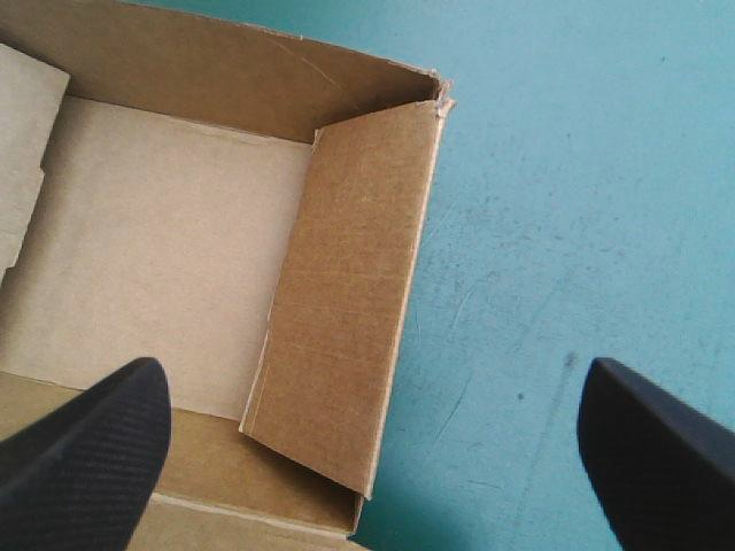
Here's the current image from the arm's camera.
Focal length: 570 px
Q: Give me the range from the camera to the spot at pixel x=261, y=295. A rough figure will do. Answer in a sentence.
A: I'd estimate 35 cm.
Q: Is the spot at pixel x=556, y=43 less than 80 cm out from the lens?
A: Yes
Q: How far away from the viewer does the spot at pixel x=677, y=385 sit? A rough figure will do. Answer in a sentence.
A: The camera is 34 cm from the spot at pixel x=677, y=385.
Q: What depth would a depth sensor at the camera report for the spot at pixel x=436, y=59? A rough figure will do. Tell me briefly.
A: Maybe 39 cm.
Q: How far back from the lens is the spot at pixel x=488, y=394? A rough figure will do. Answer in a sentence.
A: Its depth is about 34 cm.
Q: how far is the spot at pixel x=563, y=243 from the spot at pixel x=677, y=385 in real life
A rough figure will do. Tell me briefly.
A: About 11 cm apart.
